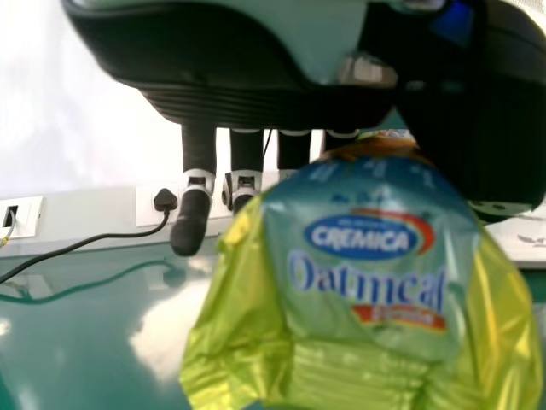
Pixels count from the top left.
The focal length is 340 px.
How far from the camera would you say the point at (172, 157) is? Roughly 23 inches from the viewpoint.
